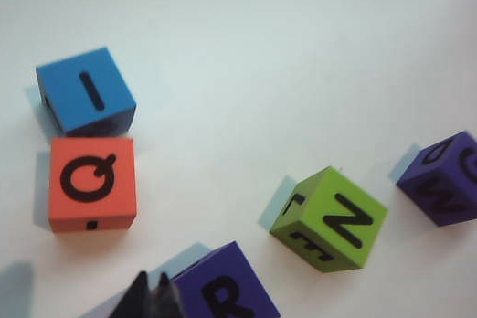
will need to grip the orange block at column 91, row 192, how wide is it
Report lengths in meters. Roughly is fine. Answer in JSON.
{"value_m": 0.05}
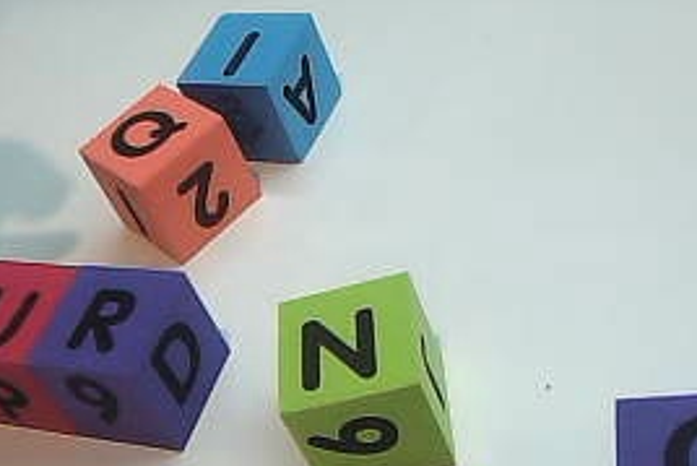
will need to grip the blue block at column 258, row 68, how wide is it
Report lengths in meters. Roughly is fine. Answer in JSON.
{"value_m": 0.07}
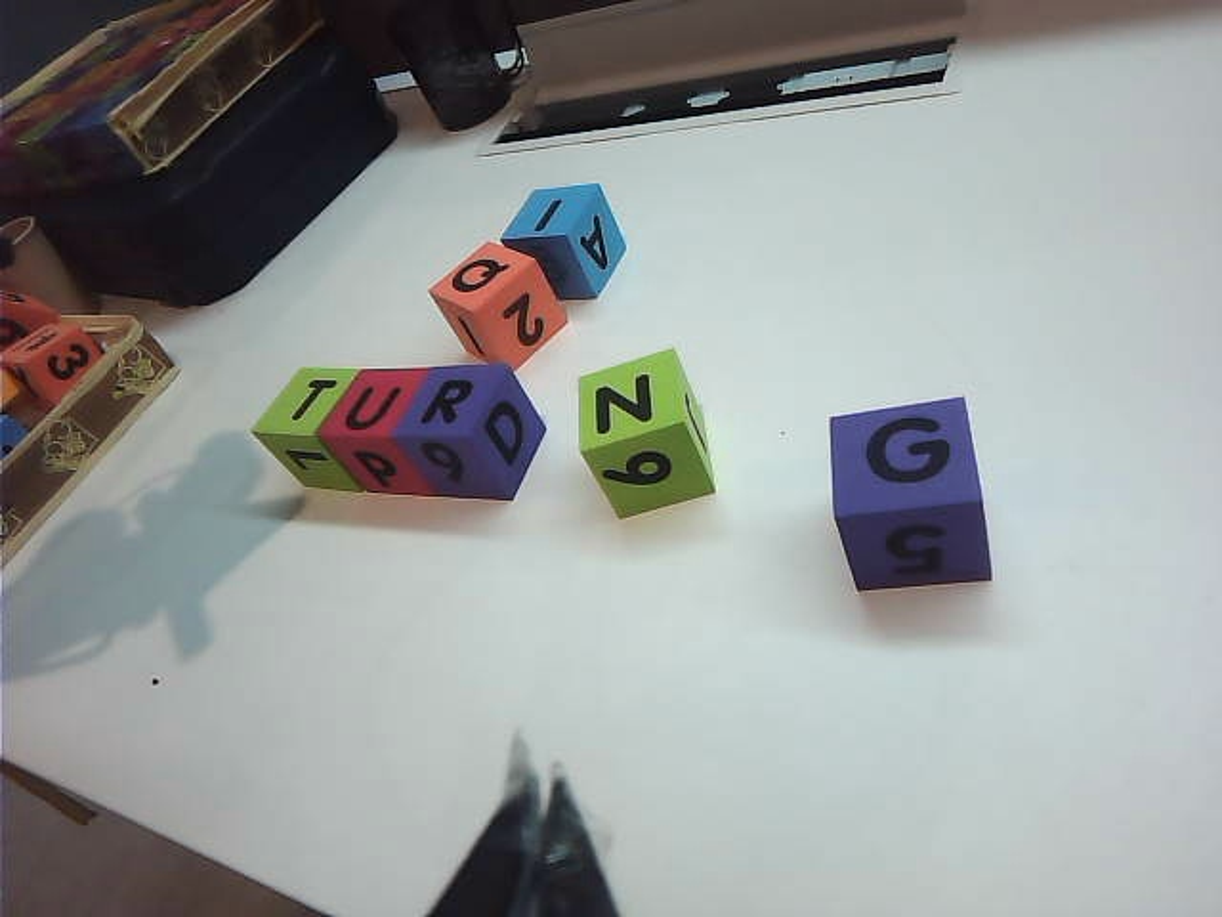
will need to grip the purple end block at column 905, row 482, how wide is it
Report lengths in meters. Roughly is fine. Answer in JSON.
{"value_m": 0.05}
